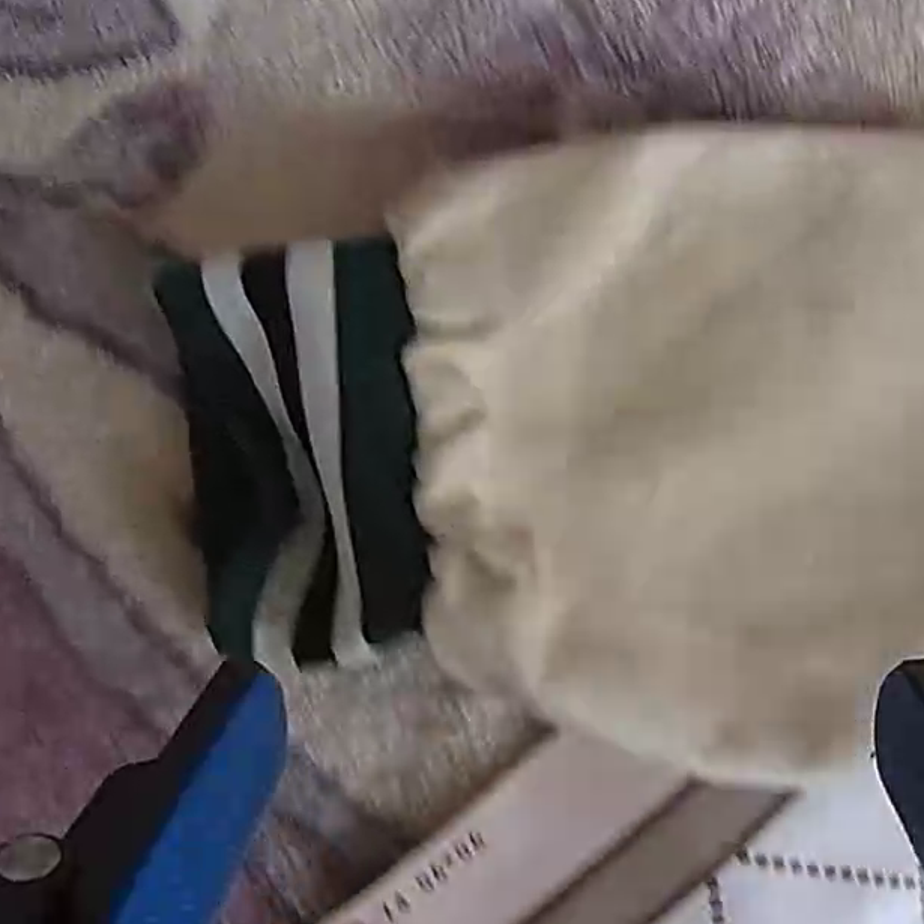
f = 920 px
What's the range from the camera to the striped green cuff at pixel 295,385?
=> I'd say 18.6 cm.
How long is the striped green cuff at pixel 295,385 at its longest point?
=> I'd put the striped green cuff at pixel 295,385 at 8.7 cm.
